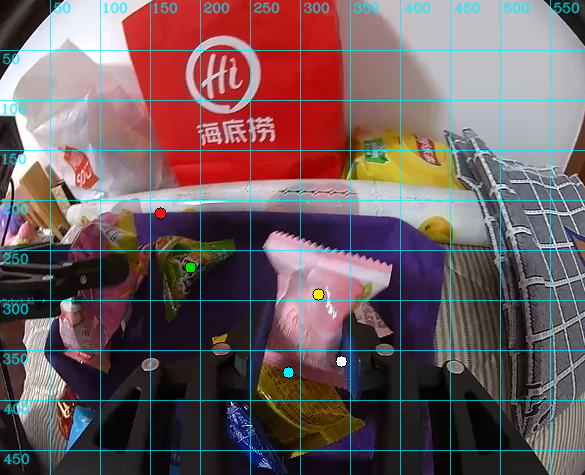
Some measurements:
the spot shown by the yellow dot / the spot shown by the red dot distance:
21.7cm
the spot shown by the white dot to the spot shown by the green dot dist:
13.5cm
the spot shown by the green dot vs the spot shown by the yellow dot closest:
The spot shown by the yellow dot
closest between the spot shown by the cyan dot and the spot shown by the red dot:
The spot shown by the cyan dot
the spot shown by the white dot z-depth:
9.4cm
